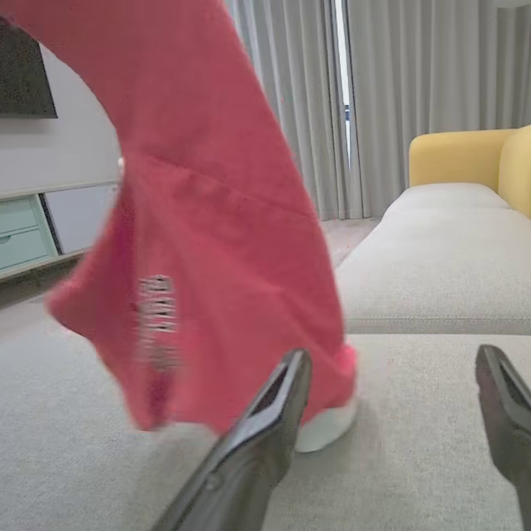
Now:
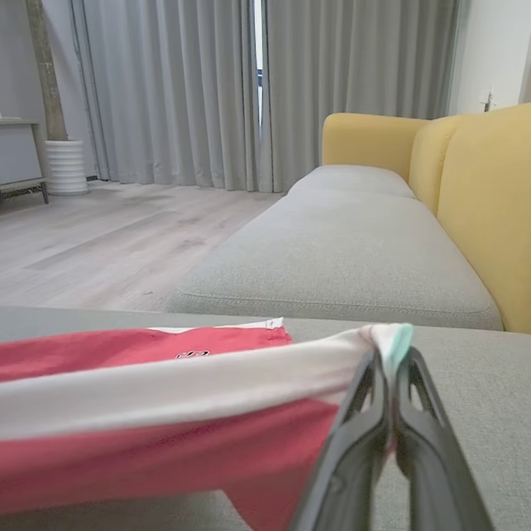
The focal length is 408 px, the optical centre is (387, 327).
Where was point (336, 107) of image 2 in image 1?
[419, 130]
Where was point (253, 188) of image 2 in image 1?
[345, 216]
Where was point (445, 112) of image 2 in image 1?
out of view
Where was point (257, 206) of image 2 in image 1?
[352, 232]
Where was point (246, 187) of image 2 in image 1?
[338, 216]
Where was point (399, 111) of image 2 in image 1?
[482, 124]
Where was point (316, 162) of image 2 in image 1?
[403, 185]
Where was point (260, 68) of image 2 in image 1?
[346, 104]
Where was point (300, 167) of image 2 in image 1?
[387, 191]
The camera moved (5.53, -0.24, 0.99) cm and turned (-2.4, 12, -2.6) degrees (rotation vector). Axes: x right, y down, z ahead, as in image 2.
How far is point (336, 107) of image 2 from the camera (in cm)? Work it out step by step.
Match in image 1: (419, 130)
Lens distortion: small
Without the rotation = (419, 130) rotated by (2.4, -12, 2.6) degrees = (343, 107)
Disparity in x = 343 - 336 = 7 px, too small to triangulate
Depth ≈ 329.9 cm
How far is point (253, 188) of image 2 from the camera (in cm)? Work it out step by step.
Match in image 1: (345, 216)
Lens distortion: small
Without the rotation = (345, 216) rotated by (2.4, -12, 2.6) degrees = (260, 188)
Disparity in x = 260 - 253 = 7 px, too small to triangulate
Depth ≈ 353.0 cm
